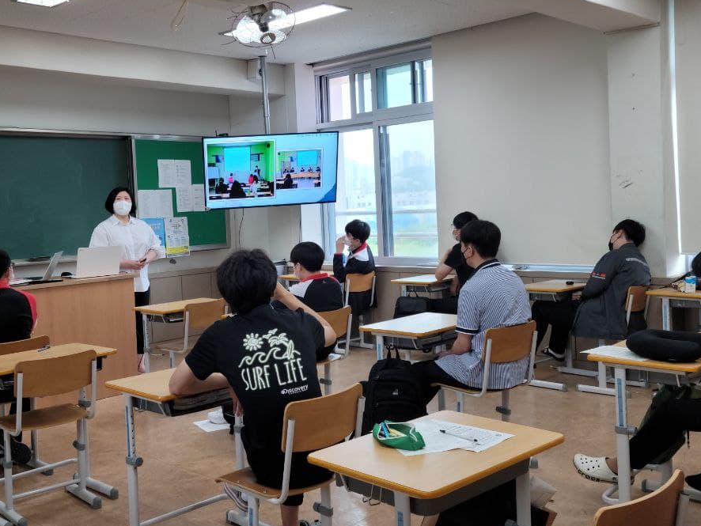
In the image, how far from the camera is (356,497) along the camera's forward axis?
3671mm

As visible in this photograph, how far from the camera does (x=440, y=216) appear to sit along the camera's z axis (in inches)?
298

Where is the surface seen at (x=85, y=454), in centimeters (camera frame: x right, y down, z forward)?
(-134, 97, 374)

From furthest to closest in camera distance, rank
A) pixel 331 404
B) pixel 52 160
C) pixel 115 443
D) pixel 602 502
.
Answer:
pixel 52 160 → pixel 115 443 → pixel 602 502 → pixel 331 404

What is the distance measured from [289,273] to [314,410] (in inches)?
229

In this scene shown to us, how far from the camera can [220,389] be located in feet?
9.62

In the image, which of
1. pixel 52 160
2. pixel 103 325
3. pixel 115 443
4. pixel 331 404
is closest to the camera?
pixel 331 404

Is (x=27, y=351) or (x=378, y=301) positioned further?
(x=378, y=301)

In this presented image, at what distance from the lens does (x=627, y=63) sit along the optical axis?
592cm

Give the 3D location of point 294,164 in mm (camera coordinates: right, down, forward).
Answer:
(-577, -1014, 7628)

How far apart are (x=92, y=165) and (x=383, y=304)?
3331 mm

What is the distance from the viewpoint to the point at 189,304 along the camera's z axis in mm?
5472

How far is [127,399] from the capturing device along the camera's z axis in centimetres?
299

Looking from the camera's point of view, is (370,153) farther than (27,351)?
Yes

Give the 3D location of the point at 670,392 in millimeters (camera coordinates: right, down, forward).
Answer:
(1390, 561, 3387)

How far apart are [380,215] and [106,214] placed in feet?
9.53

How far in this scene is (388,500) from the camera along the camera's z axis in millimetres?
1950

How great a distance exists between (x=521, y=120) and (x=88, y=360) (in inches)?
186

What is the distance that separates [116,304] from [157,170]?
2.52 meters

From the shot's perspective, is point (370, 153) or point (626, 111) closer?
point (626, 111)

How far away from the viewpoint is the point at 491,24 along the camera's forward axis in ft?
22.9

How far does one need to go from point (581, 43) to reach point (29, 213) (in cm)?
525

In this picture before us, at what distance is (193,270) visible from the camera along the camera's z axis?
8397 mm
